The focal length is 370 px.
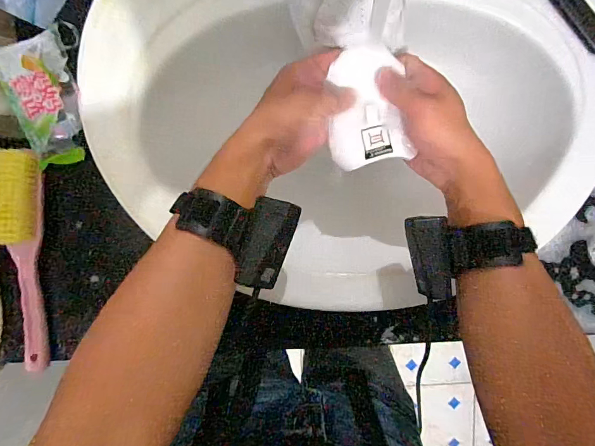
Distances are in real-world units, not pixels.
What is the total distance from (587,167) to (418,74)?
0.746 feet

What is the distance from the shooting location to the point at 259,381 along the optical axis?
0.485 meters

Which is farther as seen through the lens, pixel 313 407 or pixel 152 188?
pixel 313 407

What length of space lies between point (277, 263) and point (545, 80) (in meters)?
0.345

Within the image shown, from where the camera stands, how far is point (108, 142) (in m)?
0.373

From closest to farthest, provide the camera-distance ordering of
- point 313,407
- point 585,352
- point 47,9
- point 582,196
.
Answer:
point 585,352 → point 47,9 → point 582,196 → point 313,407

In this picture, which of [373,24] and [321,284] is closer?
[373,24]

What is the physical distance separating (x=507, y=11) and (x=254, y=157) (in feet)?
1.021

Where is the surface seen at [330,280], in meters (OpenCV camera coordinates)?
(0.038, 0.061, 0.414)

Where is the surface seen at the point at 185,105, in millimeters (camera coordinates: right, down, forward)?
(-114, -121, 384)

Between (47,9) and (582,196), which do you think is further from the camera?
(582,196)

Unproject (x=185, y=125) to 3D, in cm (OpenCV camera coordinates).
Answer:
(-11.5, -10.2, 39.0)

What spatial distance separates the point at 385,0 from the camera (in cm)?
26.4

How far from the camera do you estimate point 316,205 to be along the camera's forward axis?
46.6 cm

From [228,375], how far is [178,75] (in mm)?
344

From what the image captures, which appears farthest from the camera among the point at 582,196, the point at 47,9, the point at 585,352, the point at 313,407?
the point at 313,407

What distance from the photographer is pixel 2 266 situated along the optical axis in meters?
0.409

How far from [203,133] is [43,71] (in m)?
0.148

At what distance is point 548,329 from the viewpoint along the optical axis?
0.272 meters

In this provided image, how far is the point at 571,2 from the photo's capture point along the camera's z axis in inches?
13.08

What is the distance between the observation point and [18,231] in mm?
387

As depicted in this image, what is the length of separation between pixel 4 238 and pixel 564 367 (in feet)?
1.621

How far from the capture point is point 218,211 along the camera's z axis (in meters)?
0.298
